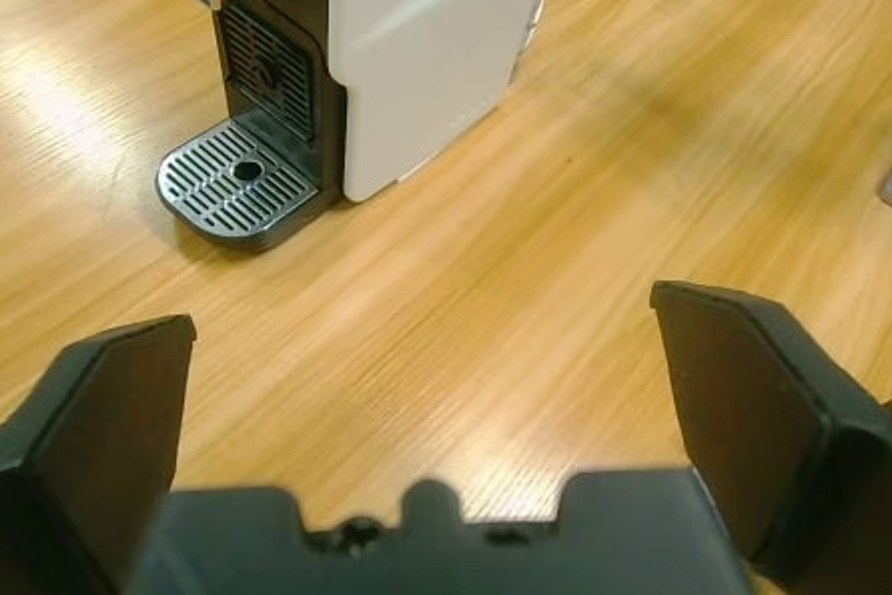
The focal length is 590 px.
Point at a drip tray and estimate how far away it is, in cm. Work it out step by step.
Pixel: (229, 183)
Edge pixels: (178, 146), (283, 224)
Size in the image = sqrt((283 - 178)^2 + (224 - 146)^2) = 131 px
True size: about 8.6 cm
Depth = focal length * true size / size in the image = 590 * 8.6 / 131 = 38.7 cm
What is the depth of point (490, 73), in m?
0.426
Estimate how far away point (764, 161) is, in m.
0.501
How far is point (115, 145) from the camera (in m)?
0.401
